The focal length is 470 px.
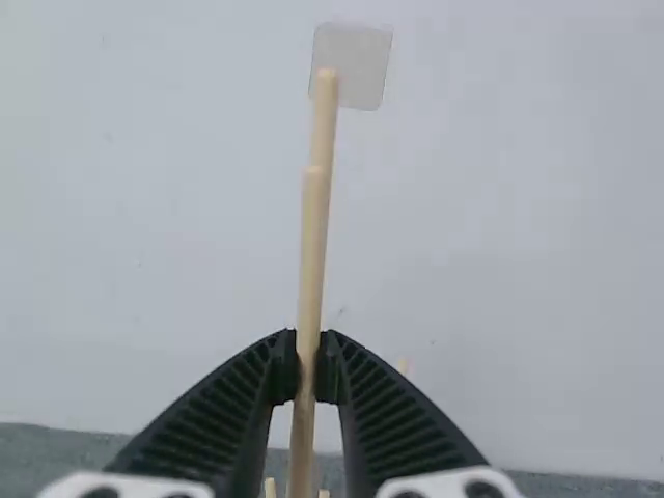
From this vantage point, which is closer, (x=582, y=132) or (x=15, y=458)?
(x=582, y=132)

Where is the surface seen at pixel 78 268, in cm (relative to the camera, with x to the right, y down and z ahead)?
(-23.8, 1.7, 42.4)

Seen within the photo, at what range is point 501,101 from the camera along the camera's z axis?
358mm

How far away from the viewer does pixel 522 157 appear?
14.70 inches

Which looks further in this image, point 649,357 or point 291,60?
point 649,357

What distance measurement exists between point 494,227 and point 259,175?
202 mm

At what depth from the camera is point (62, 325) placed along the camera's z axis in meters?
0.446

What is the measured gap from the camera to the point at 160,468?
77 mm

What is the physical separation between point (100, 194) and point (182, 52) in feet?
0.456

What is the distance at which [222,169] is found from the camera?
0.385 m

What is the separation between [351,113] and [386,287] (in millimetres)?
155

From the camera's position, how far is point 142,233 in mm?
409

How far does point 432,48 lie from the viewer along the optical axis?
0.345 m

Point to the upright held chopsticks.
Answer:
(313, 208)

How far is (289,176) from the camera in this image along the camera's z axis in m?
0.385

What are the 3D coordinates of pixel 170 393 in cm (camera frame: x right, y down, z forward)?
(-17.2, 14.4, 47.0)

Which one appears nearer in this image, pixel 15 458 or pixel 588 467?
pixel 15 458

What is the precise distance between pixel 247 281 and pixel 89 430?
0.243 m
